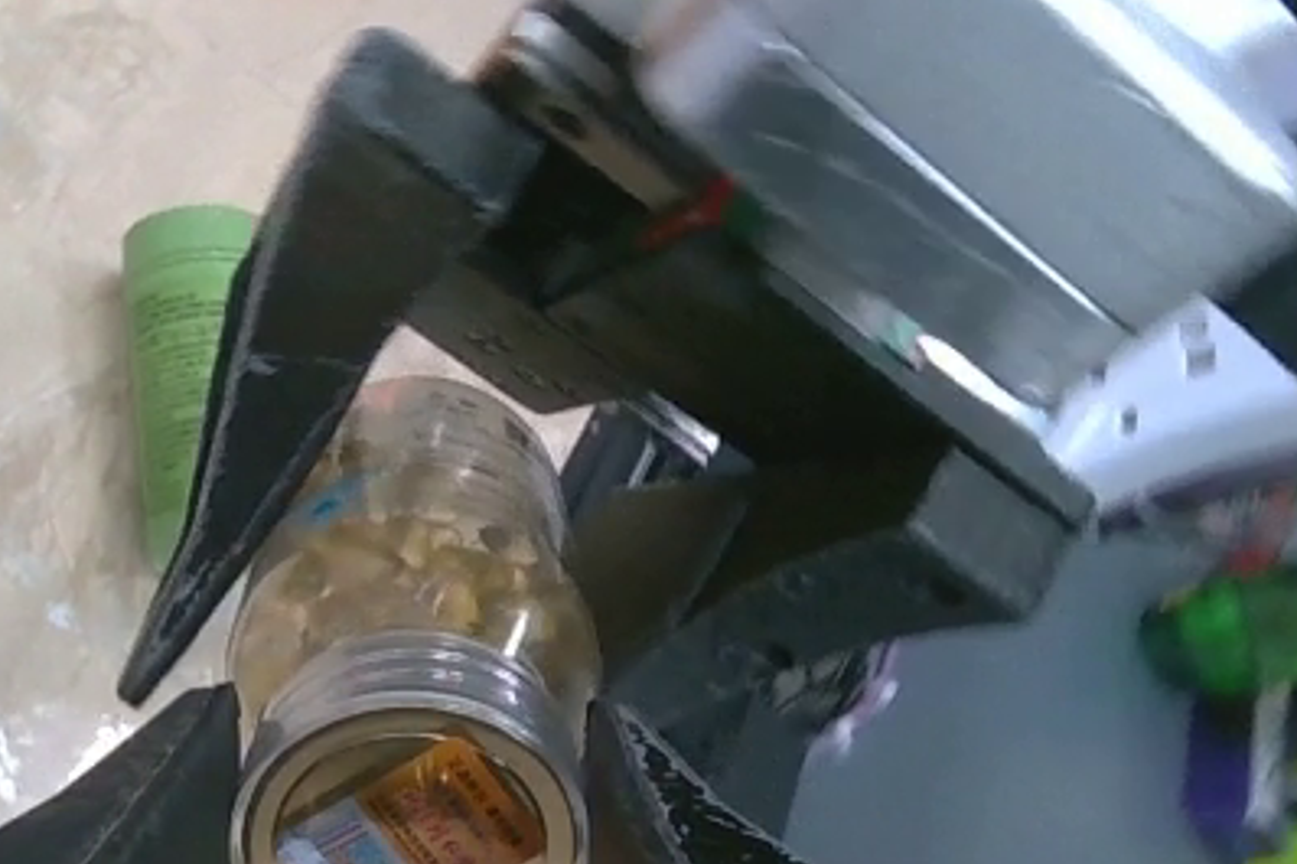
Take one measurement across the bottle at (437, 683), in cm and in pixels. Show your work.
Actual size ≈ 4.6 cm
Edges: (236, 683), (597, 683)
Size in the image = 597 − 236 = 361 px
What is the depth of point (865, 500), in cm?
15.5
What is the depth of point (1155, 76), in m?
0.085
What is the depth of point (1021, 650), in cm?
67.9
